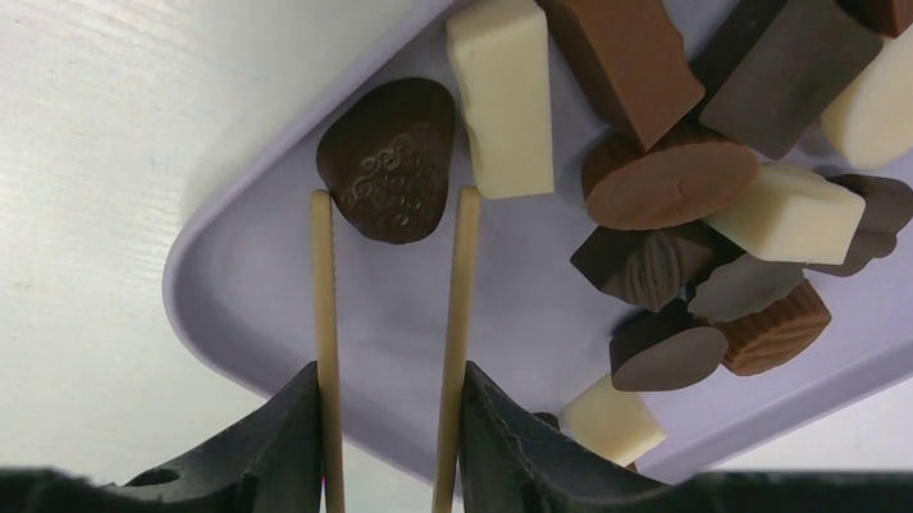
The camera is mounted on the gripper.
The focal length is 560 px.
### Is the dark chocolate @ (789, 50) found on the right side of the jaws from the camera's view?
yep

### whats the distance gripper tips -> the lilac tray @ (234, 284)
Roughly 47mm.

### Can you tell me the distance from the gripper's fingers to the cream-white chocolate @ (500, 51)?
Distance is 84mm.

